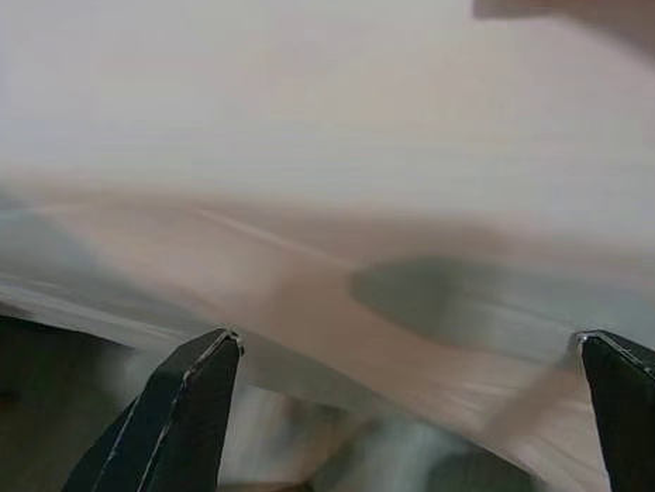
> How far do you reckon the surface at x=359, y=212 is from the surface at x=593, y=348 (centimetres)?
4.6 centimeters
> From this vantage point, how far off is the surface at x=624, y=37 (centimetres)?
8.3 centimeters
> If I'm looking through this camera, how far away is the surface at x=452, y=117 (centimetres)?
9.6 centimeters
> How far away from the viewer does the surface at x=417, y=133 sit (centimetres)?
9.8 centimeters
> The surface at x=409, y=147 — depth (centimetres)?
9.9 centimeters
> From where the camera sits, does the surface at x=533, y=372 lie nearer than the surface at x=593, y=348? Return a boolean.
false
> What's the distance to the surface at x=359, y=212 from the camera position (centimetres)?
10.3 centimeters
